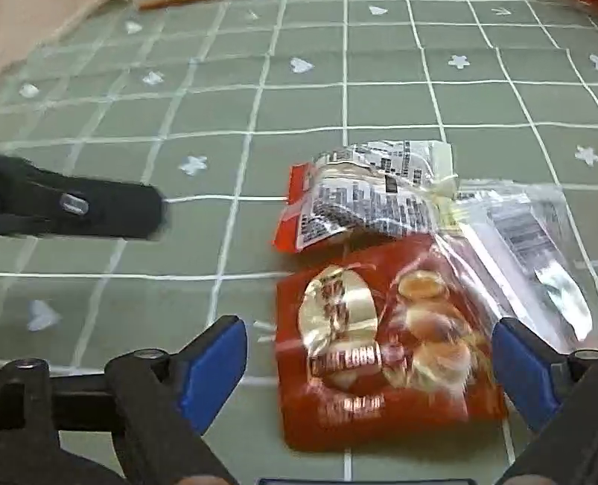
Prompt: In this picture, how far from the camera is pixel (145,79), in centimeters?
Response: about 36.0 centimeters

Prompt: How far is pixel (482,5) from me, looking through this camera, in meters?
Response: about 0.418 meters

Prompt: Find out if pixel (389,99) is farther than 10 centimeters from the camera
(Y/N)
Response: Y

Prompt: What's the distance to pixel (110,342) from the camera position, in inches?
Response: about 8.0 inches

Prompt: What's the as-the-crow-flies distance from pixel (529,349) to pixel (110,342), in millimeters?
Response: about 158 millimeters

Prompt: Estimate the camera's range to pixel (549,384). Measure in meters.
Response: about 0.086 meters

